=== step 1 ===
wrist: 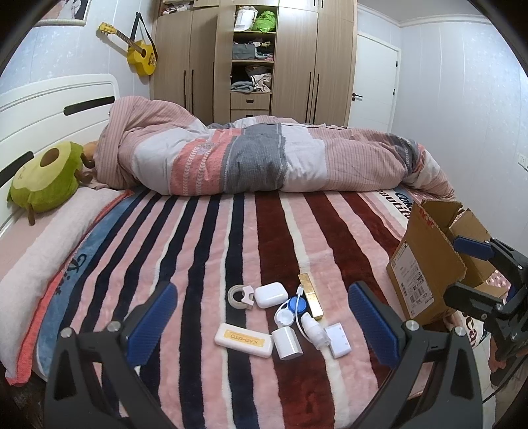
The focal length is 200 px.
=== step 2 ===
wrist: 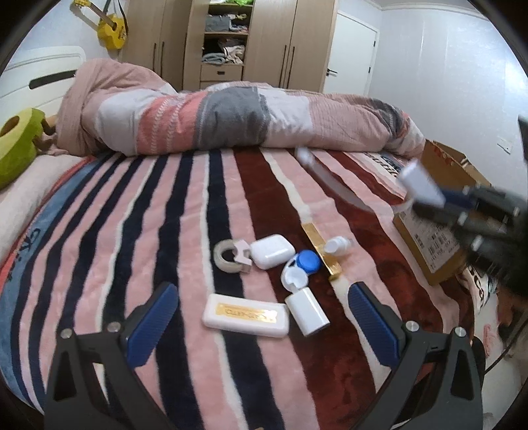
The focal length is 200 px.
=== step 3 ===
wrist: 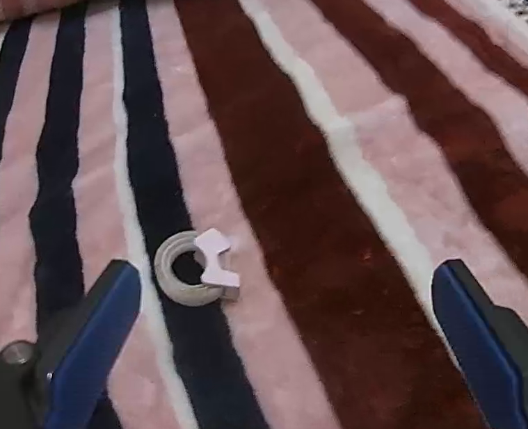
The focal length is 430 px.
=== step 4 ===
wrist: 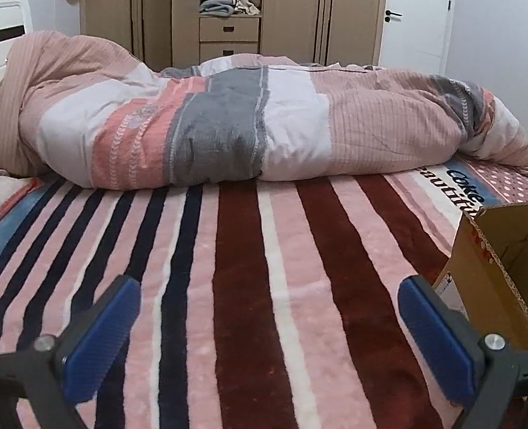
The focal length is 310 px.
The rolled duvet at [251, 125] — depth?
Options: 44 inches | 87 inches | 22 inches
22 inches
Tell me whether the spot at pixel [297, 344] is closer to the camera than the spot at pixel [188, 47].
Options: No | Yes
Yes
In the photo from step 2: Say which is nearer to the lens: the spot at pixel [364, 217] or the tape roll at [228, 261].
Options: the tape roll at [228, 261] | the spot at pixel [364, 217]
the tape roll at [228, 261]
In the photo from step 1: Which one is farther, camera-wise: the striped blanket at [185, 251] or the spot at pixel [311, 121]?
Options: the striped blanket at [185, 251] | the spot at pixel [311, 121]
the spot at pixel [311, 121]
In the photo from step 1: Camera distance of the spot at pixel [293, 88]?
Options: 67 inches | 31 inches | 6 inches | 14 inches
67 inches
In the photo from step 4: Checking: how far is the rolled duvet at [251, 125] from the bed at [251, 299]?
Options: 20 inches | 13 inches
13 inches
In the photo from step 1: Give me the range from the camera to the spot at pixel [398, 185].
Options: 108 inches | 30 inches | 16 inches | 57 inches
30 inches
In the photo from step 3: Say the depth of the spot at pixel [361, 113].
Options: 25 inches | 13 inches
13 inches
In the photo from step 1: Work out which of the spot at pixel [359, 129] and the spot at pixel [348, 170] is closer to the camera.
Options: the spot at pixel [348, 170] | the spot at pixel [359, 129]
the spot at pixel [348, 170]
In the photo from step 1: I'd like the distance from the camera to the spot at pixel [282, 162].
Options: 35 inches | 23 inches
23 inches
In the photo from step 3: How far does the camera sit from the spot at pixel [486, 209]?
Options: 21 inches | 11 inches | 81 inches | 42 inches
11 inches
